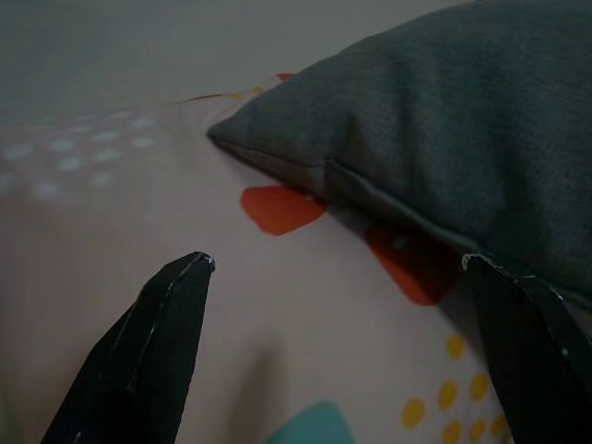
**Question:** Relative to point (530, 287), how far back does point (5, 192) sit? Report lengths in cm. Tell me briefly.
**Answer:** Looks like 15.1 centimetres.

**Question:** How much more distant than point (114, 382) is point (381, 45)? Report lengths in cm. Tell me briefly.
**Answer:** Around 16.9 centimetres deeper.

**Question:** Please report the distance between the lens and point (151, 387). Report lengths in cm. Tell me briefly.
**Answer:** It's roughly 7.3 centimetres from the lens.

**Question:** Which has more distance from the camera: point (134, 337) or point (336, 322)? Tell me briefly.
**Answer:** Point (336, 322) is the farther one.

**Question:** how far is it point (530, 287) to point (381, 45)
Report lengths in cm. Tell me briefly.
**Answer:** My estimate is 19.0 centimetres.

